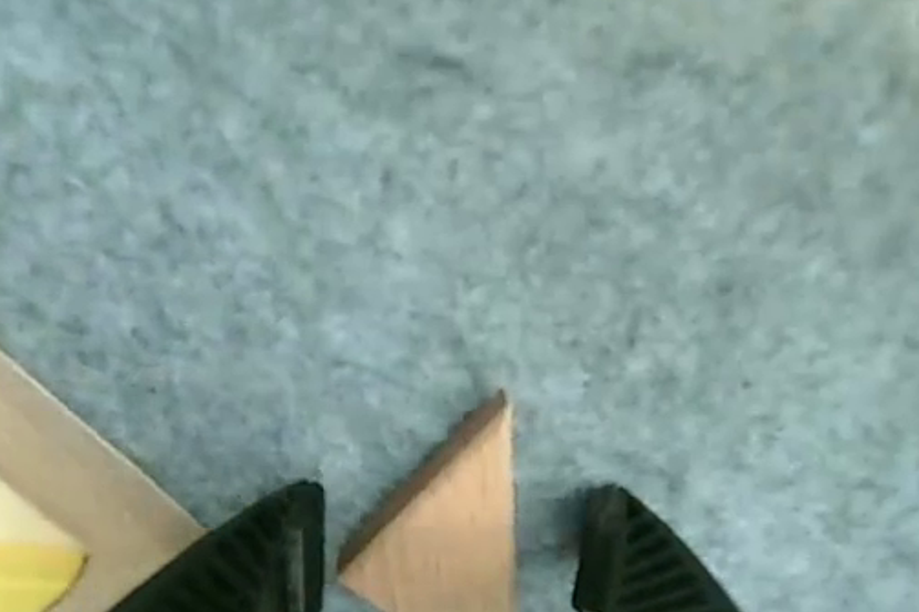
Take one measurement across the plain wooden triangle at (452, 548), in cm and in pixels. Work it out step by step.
True span ≈ 2.4 cm
Edge pixels: (341, 551), (515, 547)
Span in the image = √((515 - 341)² + (551 - 547)²) = 174 px
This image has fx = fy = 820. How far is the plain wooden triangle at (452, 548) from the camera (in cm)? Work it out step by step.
Depth = focal length × true span / span in the image = 820 × 2.4 / 174 = 11.3 cm
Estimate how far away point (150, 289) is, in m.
0.106
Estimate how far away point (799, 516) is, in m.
0.118
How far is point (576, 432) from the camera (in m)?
0.113
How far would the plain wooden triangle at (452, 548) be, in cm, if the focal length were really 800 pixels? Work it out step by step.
Depth = focal length × true span / span in the image = 800 × 2.4 / 174 = 11.0 cm
